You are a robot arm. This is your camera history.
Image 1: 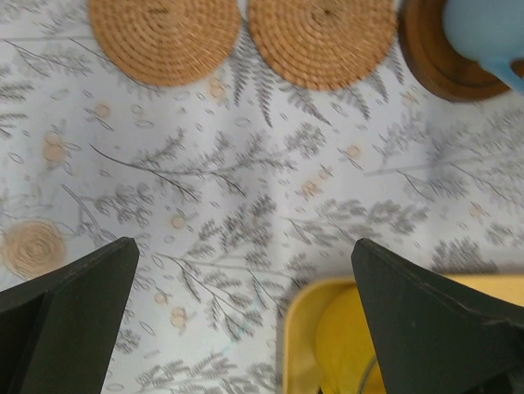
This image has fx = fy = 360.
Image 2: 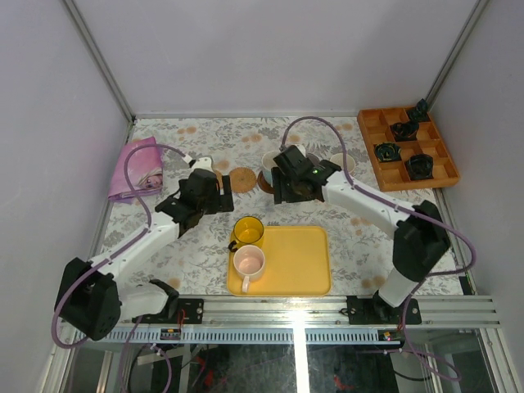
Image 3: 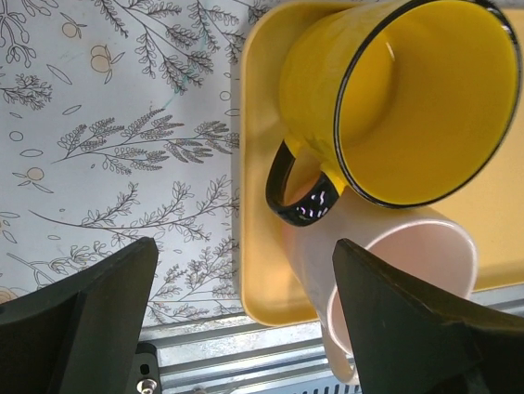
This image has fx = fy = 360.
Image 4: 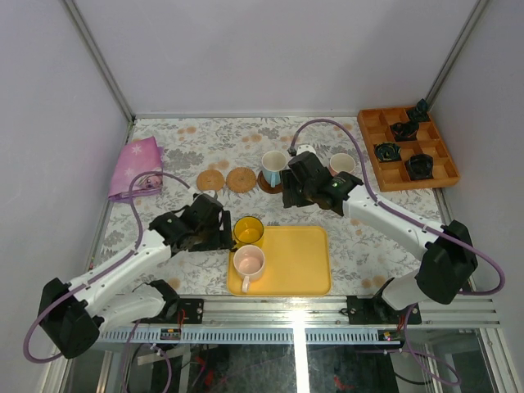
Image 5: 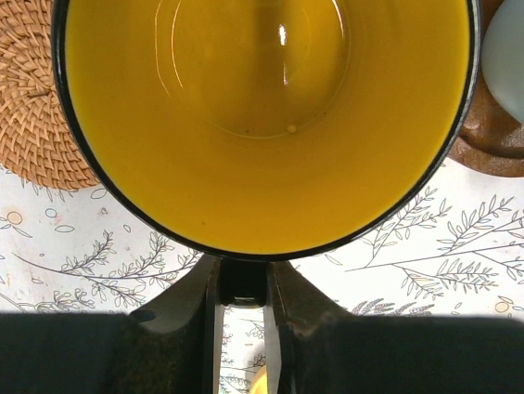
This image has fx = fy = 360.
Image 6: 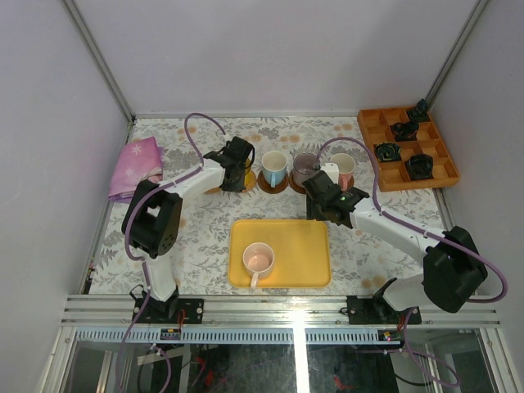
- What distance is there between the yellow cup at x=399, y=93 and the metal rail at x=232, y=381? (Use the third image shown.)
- 261 mm
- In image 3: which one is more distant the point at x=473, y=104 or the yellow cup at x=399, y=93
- The yellow cup at x=399, y=93
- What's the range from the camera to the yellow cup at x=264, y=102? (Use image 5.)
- 145 mm
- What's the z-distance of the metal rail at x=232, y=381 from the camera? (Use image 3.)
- 306 mm
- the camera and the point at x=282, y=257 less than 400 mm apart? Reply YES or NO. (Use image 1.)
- YES
